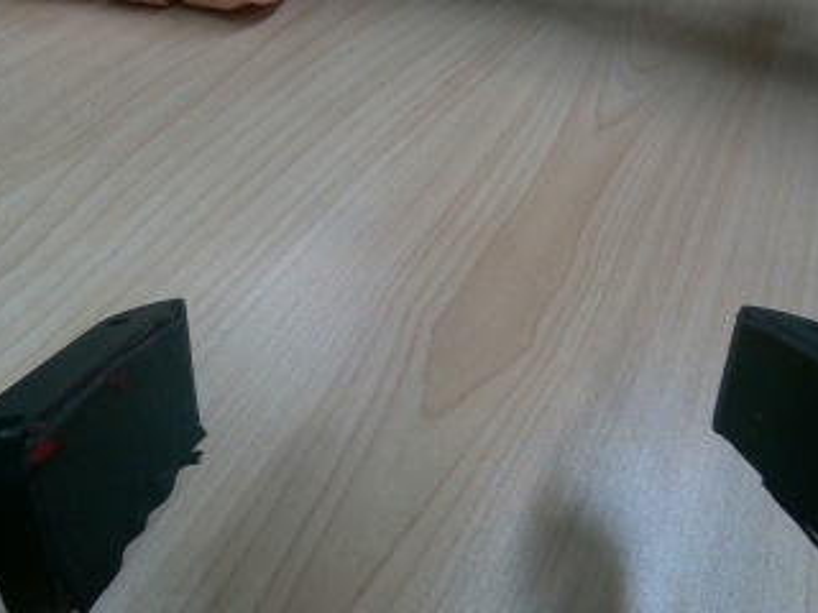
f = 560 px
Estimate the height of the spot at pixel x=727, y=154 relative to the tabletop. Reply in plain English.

Its height is 0.0 cm.

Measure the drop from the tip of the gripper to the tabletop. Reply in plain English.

The drop is 1.7 cm.

